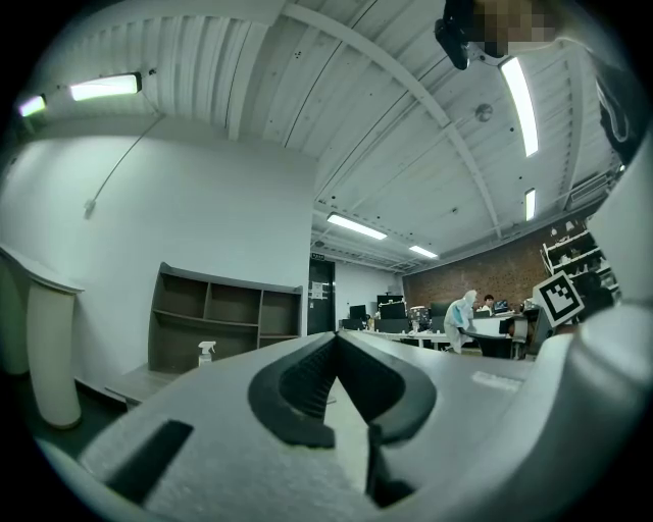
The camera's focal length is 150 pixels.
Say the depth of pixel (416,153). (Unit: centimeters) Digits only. 149.3
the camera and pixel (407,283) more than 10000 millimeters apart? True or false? False.
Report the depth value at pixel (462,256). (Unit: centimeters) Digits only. 374.5
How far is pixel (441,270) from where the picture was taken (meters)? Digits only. 4.247
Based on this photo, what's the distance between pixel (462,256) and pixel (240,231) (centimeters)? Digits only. 540.3
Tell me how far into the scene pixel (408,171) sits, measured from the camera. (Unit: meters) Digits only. 1.778
